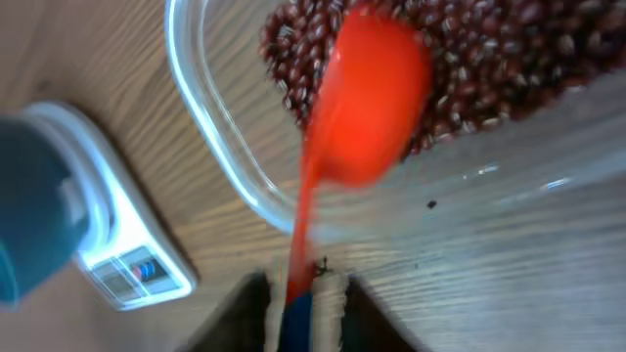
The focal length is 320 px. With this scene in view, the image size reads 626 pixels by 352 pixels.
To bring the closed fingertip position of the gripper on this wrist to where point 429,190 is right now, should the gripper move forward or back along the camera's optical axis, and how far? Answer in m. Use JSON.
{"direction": "forward", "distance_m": 0.076}

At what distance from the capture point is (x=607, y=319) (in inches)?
6.04

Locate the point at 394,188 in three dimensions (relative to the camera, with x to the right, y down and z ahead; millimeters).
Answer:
(48, 8, 180)

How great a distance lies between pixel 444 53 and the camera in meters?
0.121

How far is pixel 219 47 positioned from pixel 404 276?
184 mm

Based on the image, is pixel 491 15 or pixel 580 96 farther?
pixel 580 96

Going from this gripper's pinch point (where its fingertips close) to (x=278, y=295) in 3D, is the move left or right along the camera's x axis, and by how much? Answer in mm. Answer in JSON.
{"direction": "left", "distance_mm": 26}

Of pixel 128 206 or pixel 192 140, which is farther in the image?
pixel 128 206

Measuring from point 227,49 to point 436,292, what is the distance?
19.7 cm

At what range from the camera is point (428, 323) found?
201 mm

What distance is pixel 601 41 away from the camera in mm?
92

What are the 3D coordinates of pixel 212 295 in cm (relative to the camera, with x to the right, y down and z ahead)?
(-9.3, 11.6, 30.3)

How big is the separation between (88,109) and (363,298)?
0.313m

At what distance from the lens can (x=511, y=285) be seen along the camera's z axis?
169 millimetres

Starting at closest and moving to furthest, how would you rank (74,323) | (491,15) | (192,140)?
1. (491,15)
2. (192,140)
3. (74,323)

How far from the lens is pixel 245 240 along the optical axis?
0.252m

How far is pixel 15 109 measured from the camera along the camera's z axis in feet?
1.147

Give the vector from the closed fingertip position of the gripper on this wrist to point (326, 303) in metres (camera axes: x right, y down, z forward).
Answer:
(0.012, 0.062, 0.142)

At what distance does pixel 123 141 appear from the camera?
0.279 meters

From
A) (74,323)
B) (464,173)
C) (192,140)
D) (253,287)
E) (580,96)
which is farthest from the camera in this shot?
(74,323)

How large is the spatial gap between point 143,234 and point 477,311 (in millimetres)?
263

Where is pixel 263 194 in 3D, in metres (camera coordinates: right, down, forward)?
(-0.033, 0.014, 0.226)

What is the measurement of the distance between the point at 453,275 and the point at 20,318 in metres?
0.870

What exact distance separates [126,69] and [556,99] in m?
0.270

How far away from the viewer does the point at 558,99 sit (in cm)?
10.1

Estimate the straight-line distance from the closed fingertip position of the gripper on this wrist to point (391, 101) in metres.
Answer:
0.064

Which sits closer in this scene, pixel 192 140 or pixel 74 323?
pixel 192 140
